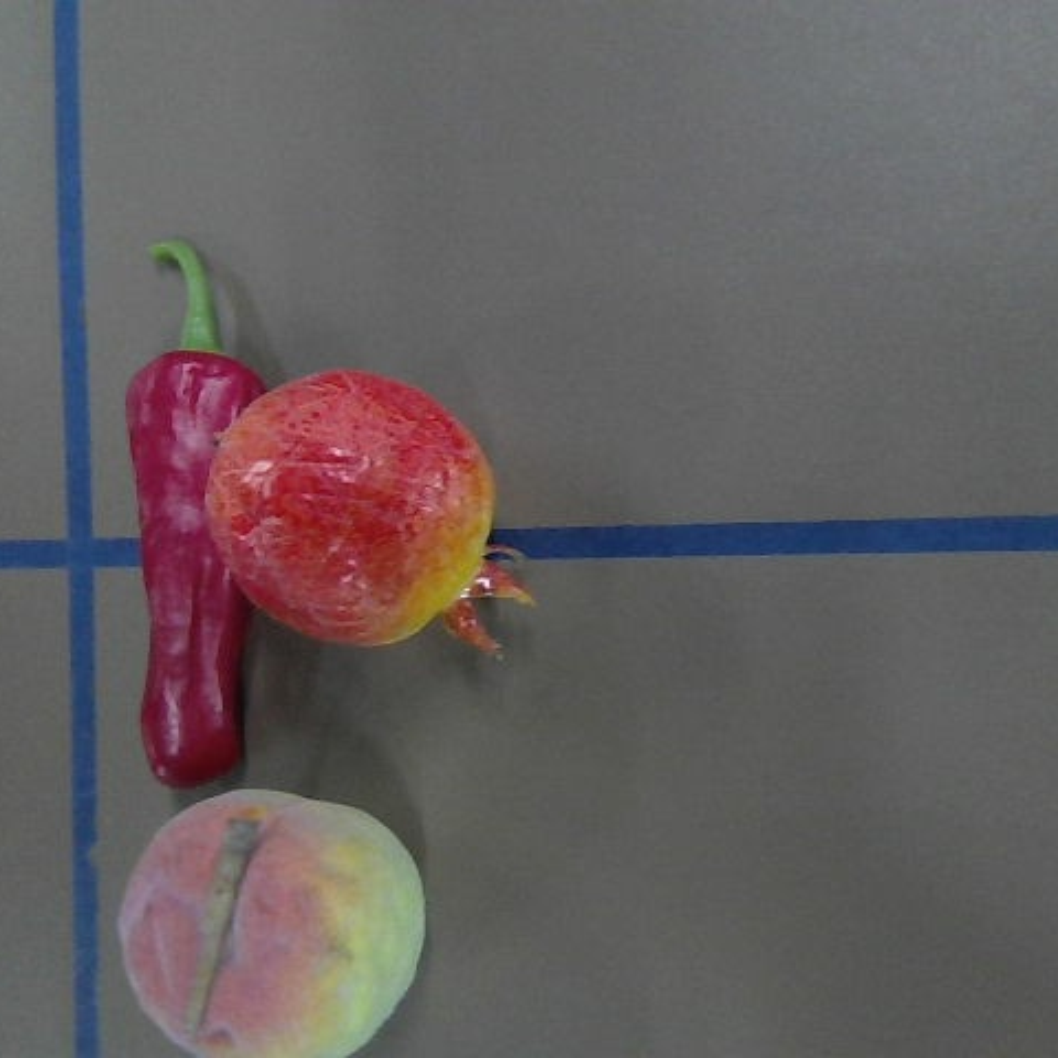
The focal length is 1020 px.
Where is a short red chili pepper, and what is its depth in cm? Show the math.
Pixel: (184, 397)
Endpoints: (170, 783), (204, 273)
Span in pixels = sqrt((204 - 170)**2 + (783 - 273)**2) = 511 px
Real span ~ 17.0 cm
Depth = focal length * real span / span in pixels = 1020 * 17.0 / 511 = 33.9 cm
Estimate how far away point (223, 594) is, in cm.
32.2
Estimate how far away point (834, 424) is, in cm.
30.2
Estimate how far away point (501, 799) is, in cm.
32.1
